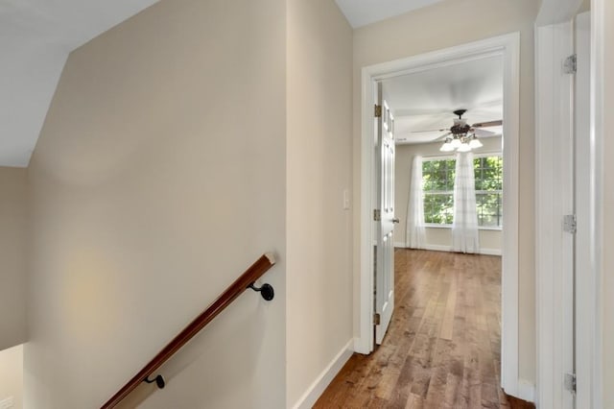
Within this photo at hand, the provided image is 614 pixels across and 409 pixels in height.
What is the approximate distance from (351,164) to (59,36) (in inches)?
98.9

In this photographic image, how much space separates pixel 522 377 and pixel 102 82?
3.59 m

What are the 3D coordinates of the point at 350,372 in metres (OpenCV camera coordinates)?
(0.31, 1.19, 1.98)

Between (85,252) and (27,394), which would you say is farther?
(27,394)

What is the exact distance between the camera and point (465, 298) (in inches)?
136

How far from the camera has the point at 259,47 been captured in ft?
4.81

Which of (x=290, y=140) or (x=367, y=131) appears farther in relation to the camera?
(x=367, y=131)

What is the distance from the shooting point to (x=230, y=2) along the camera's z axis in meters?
1.56

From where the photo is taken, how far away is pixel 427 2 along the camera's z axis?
74.2 inches

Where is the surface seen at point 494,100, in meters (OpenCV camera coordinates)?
(2.49, -1.38, 3.69)

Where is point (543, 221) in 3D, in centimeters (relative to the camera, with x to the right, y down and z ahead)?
(129, 9, 152)

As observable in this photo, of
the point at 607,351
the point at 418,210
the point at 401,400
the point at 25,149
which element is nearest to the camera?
the point at 607,351

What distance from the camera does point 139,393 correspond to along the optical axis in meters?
1.98

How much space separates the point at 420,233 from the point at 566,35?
563cm

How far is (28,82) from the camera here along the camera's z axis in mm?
2379

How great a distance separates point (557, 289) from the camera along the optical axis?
1.48 m

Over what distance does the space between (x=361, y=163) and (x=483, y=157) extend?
5.30 metres

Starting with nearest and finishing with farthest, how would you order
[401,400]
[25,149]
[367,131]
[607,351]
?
[607,351], [401,400], [367,131], [25,149]

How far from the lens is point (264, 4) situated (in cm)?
145

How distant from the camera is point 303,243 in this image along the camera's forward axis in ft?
5.12

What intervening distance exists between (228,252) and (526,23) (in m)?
2.19

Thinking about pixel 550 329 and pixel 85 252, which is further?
pixel 85 252

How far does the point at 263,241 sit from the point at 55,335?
2734 mm
